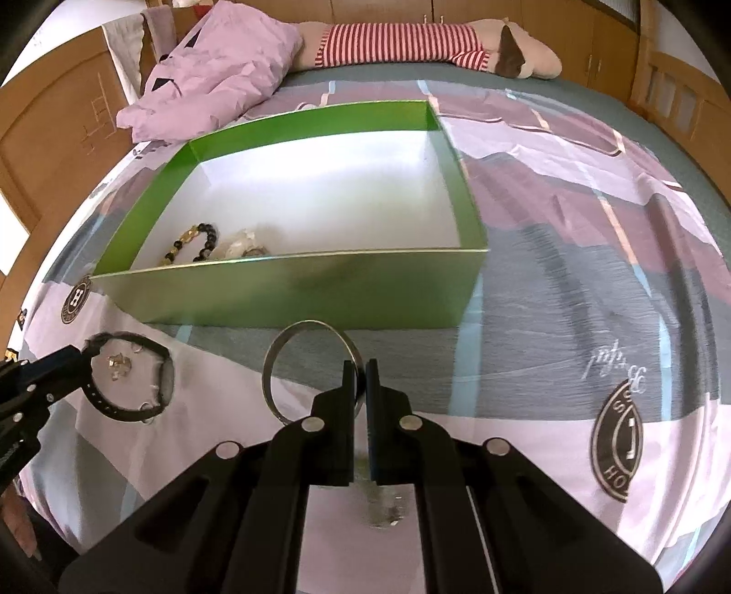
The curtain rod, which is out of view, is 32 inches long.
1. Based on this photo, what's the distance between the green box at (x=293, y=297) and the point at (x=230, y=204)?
19.4 cm
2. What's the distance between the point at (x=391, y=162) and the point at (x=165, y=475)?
35.0 cm
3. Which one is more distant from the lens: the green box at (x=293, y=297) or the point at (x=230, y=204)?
the point at (x=230, y=204)
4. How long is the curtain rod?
32 inches
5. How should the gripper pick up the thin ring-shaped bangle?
Close the jaws gently on its rim so that it doesn't bend or slip.
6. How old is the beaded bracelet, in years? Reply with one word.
Unknown
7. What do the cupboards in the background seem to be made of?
Wood
